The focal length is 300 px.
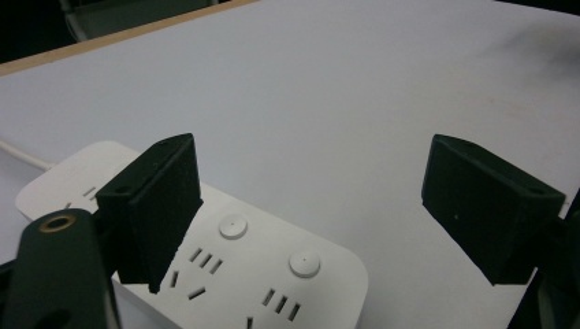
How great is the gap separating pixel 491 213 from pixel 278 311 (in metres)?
0.093

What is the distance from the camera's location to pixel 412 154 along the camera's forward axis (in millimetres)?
241

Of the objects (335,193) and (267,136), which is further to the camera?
(267,136)

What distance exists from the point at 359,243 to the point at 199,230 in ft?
0.314

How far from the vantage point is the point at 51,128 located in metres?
0.278

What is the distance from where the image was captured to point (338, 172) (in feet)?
0.752

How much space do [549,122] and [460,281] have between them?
198 mm

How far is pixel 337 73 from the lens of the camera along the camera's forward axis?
34.1cm

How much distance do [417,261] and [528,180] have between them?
0.116 m

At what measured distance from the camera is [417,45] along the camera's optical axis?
15.31 inches

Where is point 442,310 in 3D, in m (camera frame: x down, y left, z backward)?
(0.076, -0.080, -0.154)

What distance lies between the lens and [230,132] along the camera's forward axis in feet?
0.882

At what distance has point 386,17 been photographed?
1.551 feet

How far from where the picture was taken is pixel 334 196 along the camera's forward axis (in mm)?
211

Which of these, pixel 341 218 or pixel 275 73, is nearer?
pixel 341 218

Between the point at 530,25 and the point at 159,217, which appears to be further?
the point at 530,25

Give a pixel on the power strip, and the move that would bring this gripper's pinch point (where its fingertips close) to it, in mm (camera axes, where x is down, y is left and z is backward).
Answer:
(226, 258), offset (44, 41, -35)

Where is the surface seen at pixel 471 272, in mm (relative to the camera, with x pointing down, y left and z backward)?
(61, -103, -168)
